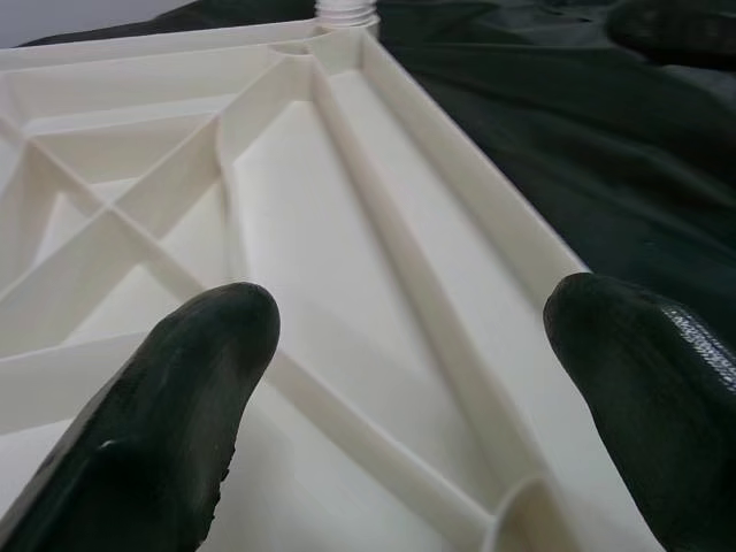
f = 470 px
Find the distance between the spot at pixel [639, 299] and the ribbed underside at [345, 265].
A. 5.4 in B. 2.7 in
A

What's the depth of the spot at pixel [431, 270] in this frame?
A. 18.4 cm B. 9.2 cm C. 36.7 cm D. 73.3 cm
A

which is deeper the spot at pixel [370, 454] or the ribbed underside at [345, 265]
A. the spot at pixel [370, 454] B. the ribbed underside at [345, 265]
B

